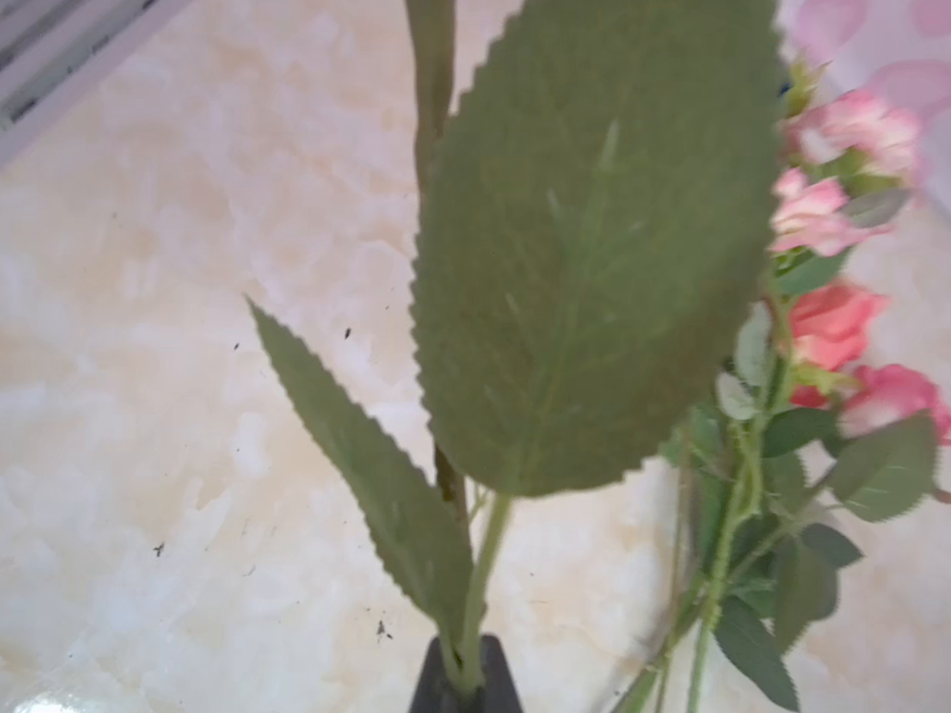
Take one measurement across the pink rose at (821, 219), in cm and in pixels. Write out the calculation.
True size ~ 3.4 cm
Edges: (819, 255), (825, 179)
Size in the image = sqrt((825 - 819)**2 + (255 - 179)**2) = 76 px
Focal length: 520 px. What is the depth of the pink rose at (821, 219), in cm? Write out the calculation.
Depth = focal length * true size / size in the image = 520 * 3.4 / 76 = 23.3 cm
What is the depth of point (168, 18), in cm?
23.4
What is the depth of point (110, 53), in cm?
23.1
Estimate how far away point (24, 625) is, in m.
0.192
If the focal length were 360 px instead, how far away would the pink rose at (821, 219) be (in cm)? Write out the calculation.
Depth = focal length * true size / size in the image = 360 * 3.4 / 76 = 16.1 cm
